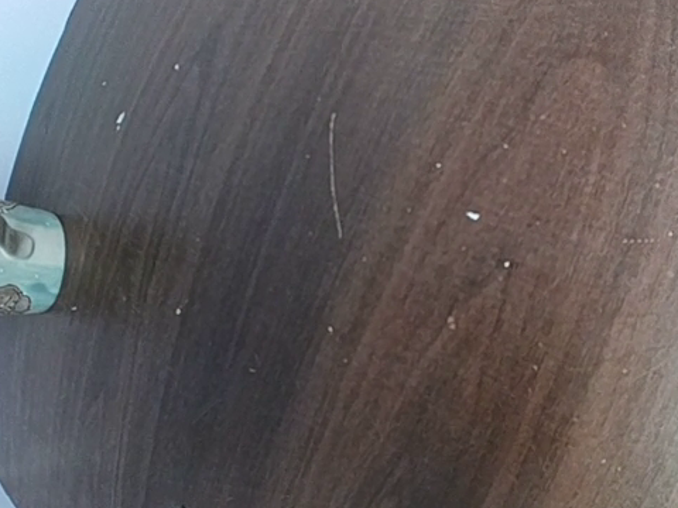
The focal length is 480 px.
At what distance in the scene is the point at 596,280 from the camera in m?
0.142

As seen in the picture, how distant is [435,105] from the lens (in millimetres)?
179

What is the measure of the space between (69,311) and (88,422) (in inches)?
2.97

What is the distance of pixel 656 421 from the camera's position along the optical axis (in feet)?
0.411

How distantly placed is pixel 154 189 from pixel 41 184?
161 millimetres

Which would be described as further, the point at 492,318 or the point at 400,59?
the point at 400,59

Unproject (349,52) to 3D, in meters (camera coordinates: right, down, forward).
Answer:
(0.003, -0.091, 0.202)

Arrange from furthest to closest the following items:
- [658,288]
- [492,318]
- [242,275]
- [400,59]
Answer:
[242,275] → [400,59] → [492,318] → [658,288]

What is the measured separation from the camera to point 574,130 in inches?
5.96

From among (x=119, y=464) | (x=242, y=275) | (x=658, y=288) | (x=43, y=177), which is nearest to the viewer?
(x=658, y=288)

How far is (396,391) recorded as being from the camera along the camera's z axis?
0.564 ft

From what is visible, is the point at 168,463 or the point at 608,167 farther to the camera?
the point at 168,463

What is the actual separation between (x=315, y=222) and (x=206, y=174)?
7.3 centimetres

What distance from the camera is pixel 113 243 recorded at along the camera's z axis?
269 mm

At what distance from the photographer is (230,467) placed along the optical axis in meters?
0.207

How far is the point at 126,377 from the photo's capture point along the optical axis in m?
0.252

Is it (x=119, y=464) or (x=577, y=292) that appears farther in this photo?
(x=119, y=464)

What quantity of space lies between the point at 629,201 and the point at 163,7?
0.302 meters

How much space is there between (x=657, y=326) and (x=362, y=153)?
0.130 m

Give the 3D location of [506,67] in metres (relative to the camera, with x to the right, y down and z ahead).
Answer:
(0.062, -0.073, 0.166)

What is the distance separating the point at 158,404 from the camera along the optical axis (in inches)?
9.26

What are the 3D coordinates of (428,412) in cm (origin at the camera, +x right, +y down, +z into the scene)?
(3.2, 5.8, 16.5)

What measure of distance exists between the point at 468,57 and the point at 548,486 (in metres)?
0.165
